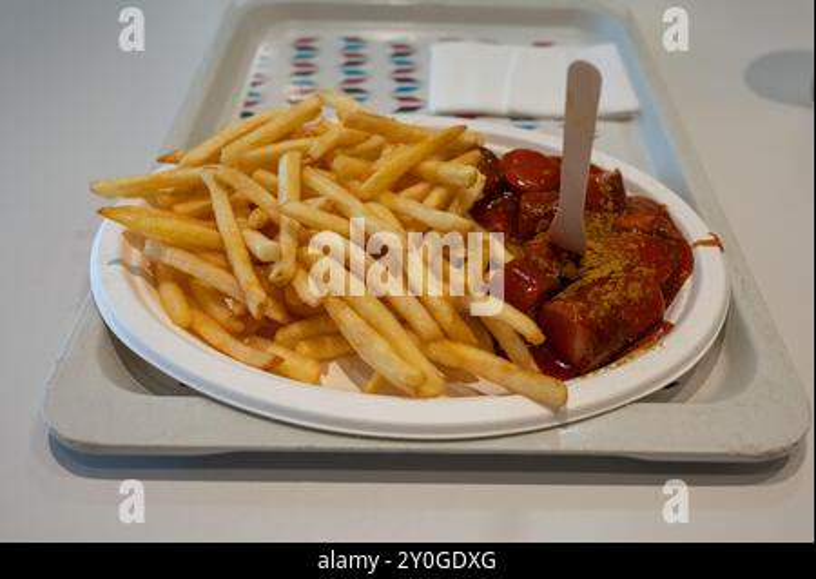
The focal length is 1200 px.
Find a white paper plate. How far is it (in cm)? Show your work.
Location: (412, 416)
Endpoints: (135, 351), (717, 329)
Size in pixels = √((717 − 135)² + (351 − 329)²) = 582 px
Real size ≈ 22.3 cm
Depth = focal length × real size / size in pixels = 1200 × 22.3 / 582 = 46.0 cm
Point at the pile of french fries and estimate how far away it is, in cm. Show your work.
Location: (269, 260)
Endpoints: (91, 184), (566, 391)
Size in pixels = √((566 − 91)² + (391 − 184)²) = 518 px
Real size ≈ 21.0 cm
Depth = focal length × real size / size in pixels = 1200 × 21.0 / 518 = 48.6 cm
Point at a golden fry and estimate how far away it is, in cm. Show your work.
Location: (236, 247)
Endpoints: (207, 171), (260, 316)
Size in pixels = √((260 − 207)² + (316 − 171)²) = 154 px
Real size ≈ 6.0 cm
Depth = focal length × real size / size in pixels = 1200 × 6.0 / 154 = 46.8 cm
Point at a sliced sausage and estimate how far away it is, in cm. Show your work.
Location: (601, 318)
Endpoints: (548, 340), (660, 293)
Size in pixels = √((660 − 548)² + (340 − 293)²) = 121 px
Real size ≈ 4.8 cm
Depth = focal length × real size / size in pixels = 1200 × 4.8 / 121 = 47.6 cm
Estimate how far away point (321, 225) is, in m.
0.47
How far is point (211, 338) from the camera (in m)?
0.47
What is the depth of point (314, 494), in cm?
45.0
